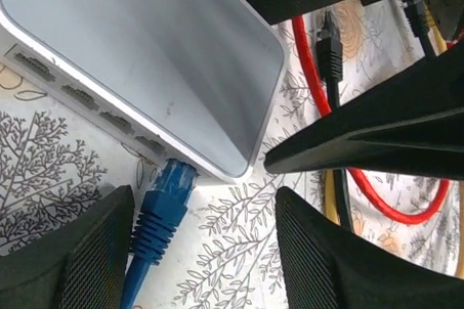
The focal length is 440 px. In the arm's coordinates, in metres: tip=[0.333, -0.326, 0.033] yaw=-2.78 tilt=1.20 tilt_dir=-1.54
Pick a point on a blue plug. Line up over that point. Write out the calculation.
Blue plug: pixel (165, 202)
Spot straight below the gripper: (196, 191)
Gap right in the image ≈ -0.013 m
Gap up in the image ≈ -0.005 m
Image right, in the arm's axes = (cos(yaw), sin(yaw)) = (cos(-2.78), sin(-2.78)) = (-0.935, -0.354)
Image up, in the arm's axes = (-sin(yaw), cos(yaw)) = (0.354, -0.935)
Move = gap right · image right + gap up · image up = -0.013 · (-0.935, -0.354) + (-0.005) · (0.354, -0.935) = (0.010, 0.009) m
Target = tip + move = (0.333, -0.326) + (0.010, 0.009) = (0.343, -0.317) m
Distance to move = √(0.010² + 0.009²) = 0.013 m
Lined up to begin with (within 0.02 m)? 0.013 < 0.02, so yes
